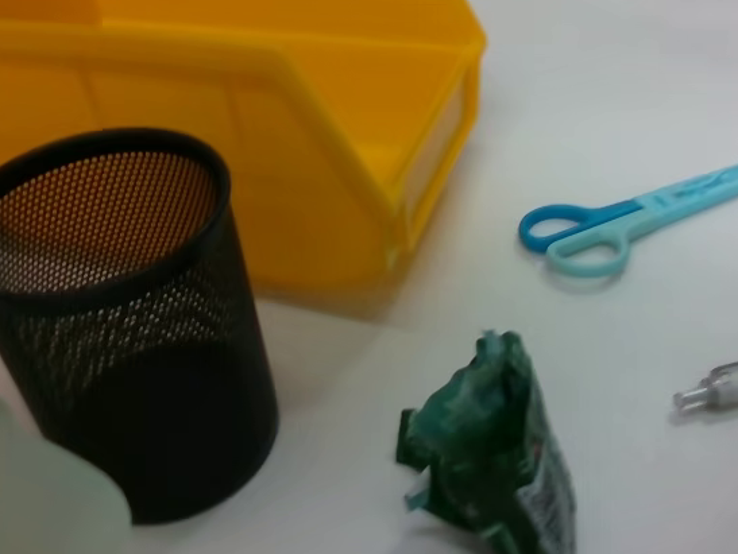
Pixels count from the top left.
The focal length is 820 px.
Pixel [551, 119] lies at roughly 44 cm from the camera.
Looking through the camera, pixel [84, 2] is about 43 cm away.
Seen from the camera, pixel [119, 546] lies at a depth of 21 cm.
Between pixel [4, 55] and pixel [659, 481], the distance is 28 cm.
Comparing pixel [4, 55] and pixel [659, 481], the smaller distance from the camera belongs to pixel [659, 481].
The distance from the camera to pixel [382, 142] comes out to 43 cm.
In this image, the depth of pixel [174, 394] is roughly 24 cm.
